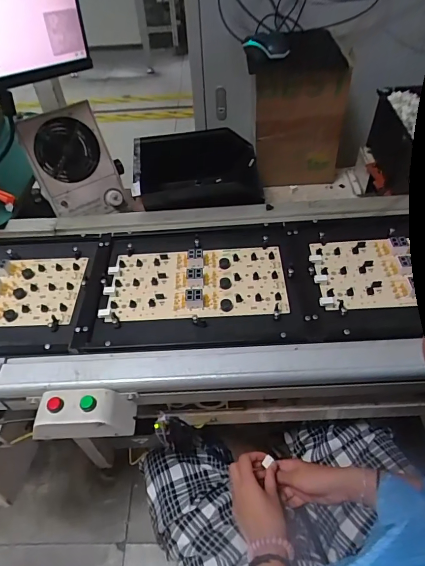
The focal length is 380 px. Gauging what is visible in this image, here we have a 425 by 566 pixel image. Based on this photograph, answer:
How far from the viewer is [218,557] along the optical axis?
0.524m

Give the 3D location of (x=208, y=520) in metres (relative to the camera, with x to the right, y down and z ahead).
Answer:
(-0.005, 0.352, 0.565)

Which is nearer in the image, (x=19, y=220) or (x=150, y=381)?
(x=150, y=381)

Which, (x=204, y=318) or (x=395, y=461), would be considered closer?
(x=204, y=318)

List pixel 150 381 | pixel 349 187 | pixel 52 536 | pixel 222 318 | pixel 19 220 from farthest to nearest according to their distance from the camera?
pixel 52 536 → pixel 349 187 → pixel 19 220 → pixel 222 318 → pixel 150 381

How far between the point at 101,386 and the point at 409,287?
439 mm

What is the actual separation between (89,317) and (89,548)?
33.50 inches

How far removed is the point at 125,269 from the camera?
23.77 inches

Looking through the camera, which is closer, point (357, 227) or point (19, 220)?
point (357, 227)

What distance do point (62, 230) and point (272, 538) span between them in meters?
0.575

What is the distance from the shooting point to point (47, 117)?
2.251 feet

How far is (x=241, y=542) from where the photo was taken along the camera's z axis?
21.17 inches

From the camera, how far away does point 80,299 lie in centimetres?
57.0

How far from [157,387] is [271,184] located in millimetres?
573

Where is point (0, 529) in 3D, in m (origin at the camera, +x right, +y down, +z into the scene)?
(-0.585, 0.682, 1.053)

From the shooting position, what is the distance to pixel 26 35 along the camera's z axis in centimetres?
58.0

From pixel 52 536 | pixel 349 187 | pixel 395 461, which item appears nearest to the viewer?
pixel 395 461

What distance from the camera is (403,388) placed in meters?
0.485

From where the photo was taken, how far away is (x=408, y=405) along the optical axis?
1.768 ft

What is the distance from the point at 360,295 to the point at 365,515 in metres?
0.319

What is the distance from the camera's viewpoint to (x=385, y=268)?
56.5 centimetres

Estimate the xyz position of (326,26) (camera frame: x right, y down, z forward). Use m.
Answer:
(0.239, -0.539, 0.798)

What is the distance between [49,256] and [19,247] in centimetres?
6.0
